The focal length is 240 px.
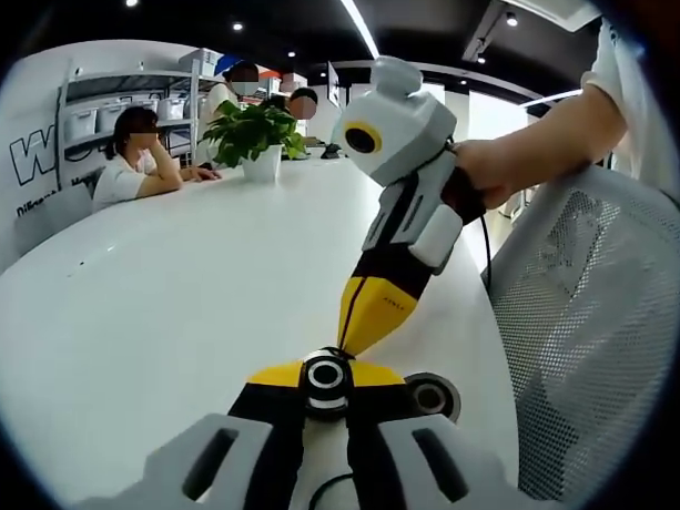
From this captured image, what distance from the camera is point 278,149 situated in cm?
73.9

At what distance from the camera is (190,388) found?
0.11 meters

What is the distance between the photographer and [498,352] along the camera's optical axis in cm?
14.7

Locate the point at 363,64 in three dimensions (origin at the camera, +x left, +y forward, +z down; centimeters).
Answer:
(-54.6, 388.2, -417.5)

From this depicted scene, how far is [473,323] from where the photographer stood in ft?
0.59

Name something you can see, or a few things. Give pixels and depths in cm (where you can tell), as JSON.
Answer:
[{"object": "potted plant", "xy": [249, 135], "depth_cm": 65.2}, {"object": "wheel", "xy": [326, 385], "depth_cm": 9.9}, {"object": "mesh chair", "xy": [582, 318]}]

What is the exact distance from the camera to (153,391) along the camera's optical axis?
9.9 centimetres

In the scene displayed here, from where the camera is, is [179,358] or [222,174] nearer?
[179,358]

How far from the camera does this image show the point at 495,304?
21.6cm

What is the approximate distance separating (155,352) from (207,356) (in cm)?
4.9

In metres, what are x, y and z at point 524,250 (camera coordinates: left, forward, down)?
(-0.208, 0.205, -0.006)

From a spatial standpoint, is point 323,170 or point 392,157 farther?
point 323,170

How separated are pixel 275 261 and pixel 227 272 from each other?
0.190ft

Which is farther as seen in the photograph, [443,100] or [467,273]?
[443,100]

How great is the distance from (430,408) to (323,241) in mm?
257

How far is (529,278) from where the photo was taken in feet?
0.60

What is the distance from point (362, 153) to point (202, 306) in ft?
0.62

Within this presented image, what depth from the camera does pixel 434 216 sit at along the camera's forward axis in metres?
0.11
